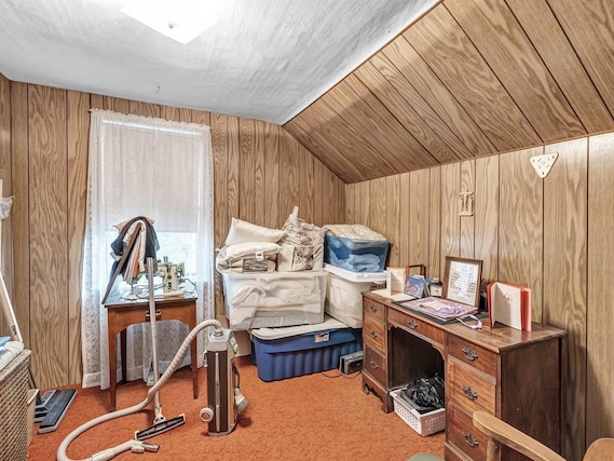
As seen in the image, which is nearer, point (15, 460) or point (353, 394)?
point (15, 460)

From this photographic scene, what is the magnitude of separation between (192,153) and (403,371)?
95.5 inches

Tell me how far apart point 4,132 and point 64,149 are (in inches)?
13.4

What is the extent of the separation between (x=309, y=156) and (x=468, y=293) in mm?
1998

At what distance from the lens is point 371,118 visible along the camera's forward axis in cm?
227

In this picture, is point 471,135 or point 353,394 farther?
point 353,394

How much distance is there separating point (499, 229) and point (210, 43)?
2.03 m

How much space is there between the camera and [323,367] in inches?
103

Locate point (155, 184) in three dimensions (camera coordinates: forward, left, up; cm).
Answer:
(249, 127, 39)

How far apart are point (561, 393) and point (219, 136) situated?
9.73 ft

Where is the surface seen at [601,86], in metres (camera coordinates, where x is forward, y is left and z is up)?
(1.33, -1.24, 0.61)

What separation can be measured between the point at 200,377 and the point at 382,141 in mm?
2452

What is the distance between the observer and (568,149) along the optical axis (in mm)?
1608

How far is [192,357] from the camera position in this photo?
218cm

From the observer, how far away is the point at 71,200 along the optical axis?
2.29 metres

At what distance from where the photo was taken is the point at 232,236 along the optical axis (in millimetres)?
2619

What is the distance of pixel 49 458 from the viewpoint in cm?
159

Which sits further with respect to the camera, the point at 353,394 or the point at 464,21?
the point at 353,394

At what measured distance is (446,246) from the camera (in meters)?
2.26

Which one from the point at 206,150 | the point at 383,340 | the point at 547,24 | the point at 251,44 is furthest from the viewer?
the point at 206,150

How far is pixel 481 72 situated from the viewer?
1538 mm

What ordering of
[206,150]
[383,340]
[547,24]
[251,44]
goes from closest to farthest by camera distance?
1. [547,24]
2. [251,44]
3. [383,340]
4. [206,150]

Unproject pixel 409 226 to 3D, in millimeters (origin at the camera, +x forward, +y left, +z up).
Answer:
(2582, -858, 36)
